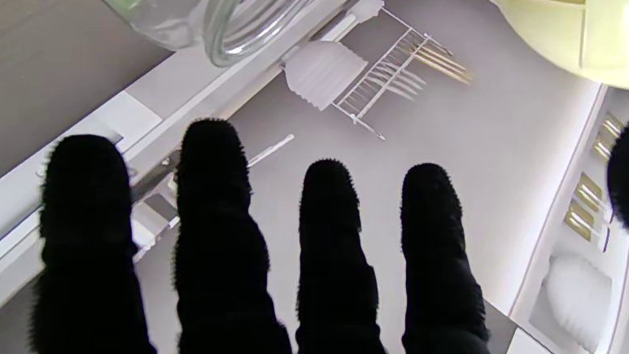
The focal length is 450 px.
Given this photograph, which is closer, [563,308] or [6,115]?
[6,115]

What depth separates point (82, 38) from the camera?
13.95 inches

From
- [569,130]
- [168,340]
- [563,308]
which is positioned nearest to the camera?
[168,340]

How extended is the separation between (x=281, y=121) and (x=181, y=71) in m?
0.13

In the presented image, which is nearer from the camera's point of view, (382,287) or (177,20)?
(177,20)

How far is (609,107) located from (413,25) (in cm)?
33.0

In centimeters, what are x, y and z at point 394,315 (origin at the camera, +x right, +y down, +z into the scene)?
(8.2, 14.1, 46.7)

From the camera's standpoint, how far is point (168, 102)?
494 millimetres

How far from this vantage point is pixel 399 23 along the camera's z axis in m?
0.62

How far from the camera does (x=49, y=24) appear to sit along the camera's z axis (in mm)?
308

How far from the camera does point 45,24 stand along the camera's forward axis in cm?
30.5

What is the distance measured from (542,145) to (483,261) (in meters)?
0.21

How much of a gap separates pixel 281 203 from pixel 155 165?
0.14m

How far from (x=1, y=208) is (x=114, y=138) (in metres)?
0.12

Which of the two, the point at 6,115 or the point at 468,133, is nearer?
the point at 6,115

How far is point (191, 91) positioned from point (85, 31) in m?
0.16

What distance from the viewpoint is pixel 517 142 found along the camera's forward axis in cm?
59.5

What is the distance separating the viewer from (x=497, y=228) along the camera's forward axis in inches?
21.06

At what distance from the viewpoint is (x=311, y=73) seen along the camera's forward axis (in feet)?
1.80

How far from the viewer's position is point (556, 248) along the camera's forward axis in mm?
542

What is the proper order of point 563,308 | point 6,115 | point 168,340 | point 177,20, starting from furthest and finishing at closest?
point 563,308
point 168,340
point 6,115
point 177,20

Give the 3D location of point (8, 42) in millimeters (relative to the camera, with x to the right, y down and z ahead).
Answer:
(-205, -90, 290)

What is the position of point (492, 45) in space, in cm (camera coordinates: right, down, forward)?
(27.0, -20.0, 66.1)
